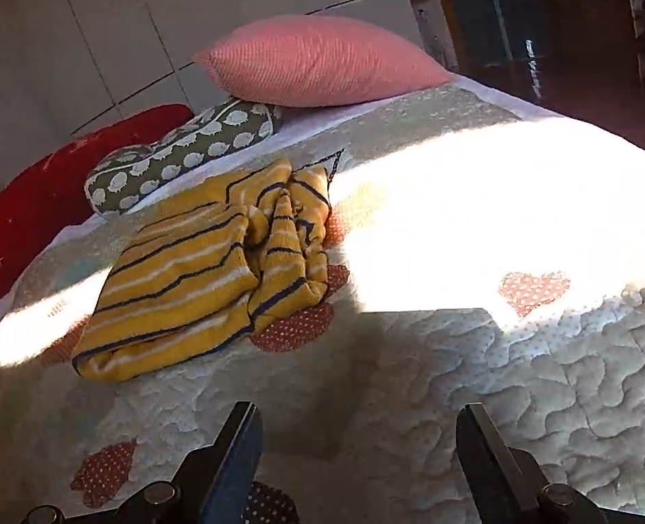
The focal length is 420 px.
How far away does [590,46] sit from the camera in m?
2.039

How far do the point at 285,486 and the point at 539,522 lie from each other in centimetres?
16.0

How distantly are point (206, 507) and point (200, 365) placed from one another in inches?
9.55

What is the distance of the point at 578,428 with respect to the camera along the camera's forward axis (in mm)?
157

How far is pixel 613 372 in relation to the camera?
170 millimetres

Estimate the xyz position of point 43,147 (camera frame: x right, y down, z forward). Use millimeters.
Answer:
(-1650, -702, 2033)

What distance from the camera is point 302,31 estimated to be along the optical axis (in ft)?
2.024

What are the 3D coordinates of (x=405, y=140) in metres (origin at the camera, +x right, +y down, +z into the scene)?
(0.094, -0.142, 0.469)

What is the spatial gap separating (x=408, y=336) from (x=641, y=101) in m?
2.204

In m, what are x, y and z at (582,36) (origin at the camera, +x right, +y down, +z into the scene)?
(1.636, -1.531, 2.080)

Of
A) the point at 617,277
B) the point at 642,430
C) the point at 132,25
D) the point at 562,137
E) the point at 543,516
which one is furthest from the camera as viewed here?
the point at 132,25

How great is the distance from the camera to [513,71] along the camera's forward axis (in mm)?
2527

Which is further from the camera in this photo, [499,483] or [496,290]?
[496,290]

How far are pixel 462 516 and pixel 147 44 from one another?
8.107 ft

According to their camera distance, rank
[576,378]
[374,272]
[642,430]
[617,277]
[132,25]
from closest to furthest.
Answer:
[642,430], [576,378], [617,277], [374,272], [132,25]

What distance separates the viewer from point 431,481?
0.165 metres

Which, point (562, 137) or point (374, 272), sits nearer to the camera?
point (374, 272)

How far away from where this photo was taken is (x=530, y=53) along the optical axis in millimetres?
2717

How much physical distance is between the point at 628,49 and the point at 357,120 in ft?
7.090

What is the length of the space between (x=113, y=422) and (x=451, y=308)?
0.265m

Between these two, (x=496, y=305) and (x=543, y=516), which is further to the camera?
(x=496, y=305)

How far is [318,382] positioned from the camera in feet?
0.808

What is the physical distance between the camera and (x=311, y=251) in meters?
0.338
